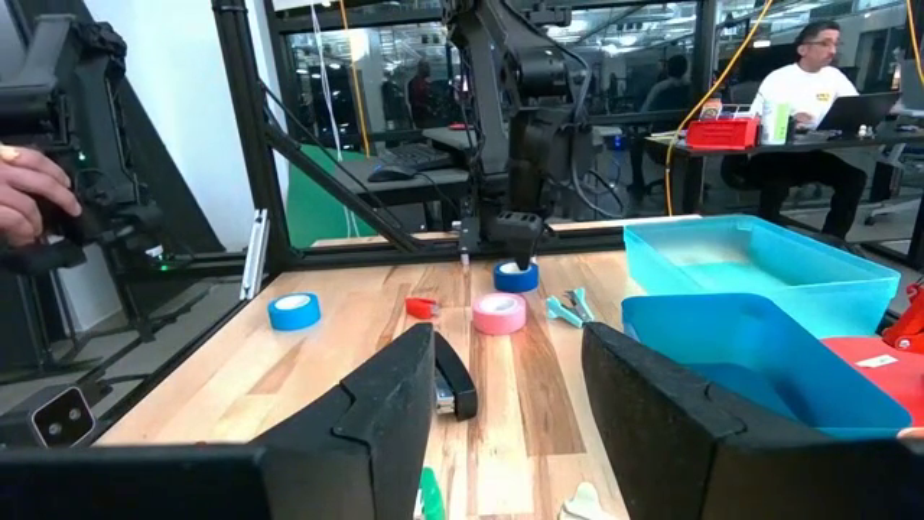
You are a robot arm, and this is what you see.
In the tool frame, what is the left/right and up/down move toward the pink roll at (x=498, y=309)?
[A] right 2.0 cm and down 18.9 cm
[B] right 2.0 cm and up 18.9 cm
A
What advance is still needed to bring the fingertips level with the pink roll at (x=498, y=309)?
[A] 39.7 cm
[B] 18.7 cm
A
